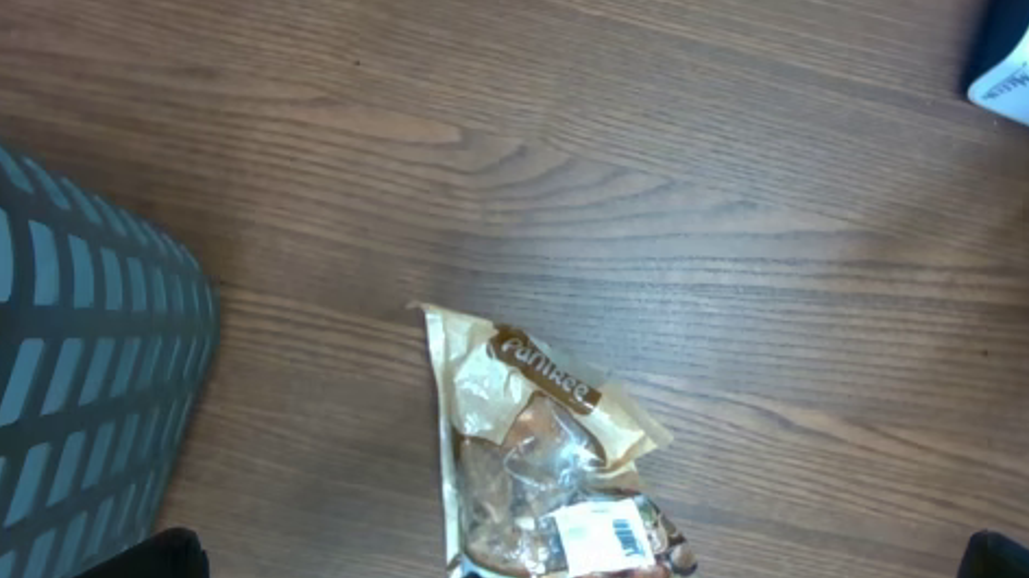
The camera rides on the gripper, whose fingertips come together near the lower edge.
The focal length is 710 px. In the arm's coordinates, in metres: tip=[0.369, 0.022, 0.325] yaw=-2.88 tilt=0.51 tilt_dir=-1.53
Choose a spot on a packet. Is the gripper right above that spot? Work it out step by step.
Packet: pixel (565, 548)
Where the gripper would land: (504, 398)
Gap right in the image ≈ 0.037 m
Gap up in the image ≈ -0.090 m
Image right, in the arm's axes = (cos(yaw), sin(yaw)) = (cos(-2.88), sin(-2.88)) = (-0.966, -0.259)
Image up, in the arm's axes = (-sin(yaw), cos(yaw)) = (0.259, -0.966)
Move = gap right · image right + gap up · image up = 0.037 · (-0.966, -0.259) + (-0.090) · (0.259, -0.966) = (-0.059, 0.077) m
Target = tip + move = (0.369, 0.022) + (-0.059, 0.077) = (0.310, 0.099) m
Distance to move = √((-0.059)² + 0.077²) = 0.097 m
Lined up (within 0.02 m)? 0.097 ≥ 0.02, so no
